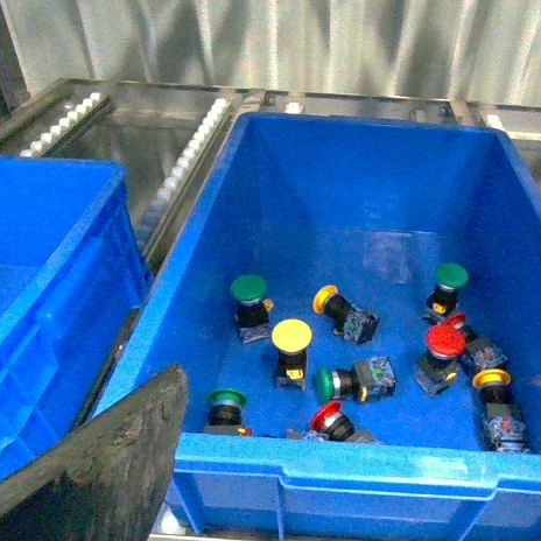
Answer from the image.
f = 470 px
Q: Locate a red button and estimate the distance from the camera (m).
A: 443,339, 0.470 m
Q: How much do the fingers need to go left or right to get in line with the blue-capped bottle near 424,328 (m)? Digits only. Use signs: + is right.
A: Not visible
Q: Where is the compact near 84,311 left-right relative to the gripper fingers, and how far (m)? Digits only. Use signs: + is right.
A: Not in view
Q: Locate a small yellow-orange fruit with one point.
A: No small yellow-orange fruit in view
Q: Can you see a yellow button?
A: Yes
